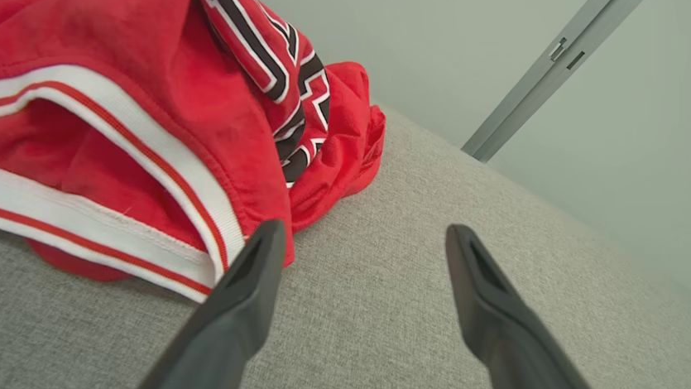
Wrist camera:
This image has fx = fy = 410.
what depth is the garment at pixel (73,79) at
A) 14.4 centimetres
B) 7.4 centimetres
A)
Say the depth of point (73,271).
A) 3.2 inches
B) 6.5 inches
B)
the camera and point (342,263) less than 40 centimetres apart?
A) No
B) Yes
B)
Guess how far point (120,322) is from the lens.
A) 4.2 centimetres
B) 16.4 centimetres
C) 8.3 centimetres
B)
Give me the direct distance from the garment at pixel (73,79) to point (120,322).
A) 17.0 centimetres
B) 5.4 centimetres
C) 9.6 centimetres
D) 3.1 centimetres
C)
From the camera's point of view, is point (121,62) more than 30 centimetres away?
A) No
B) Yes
A)
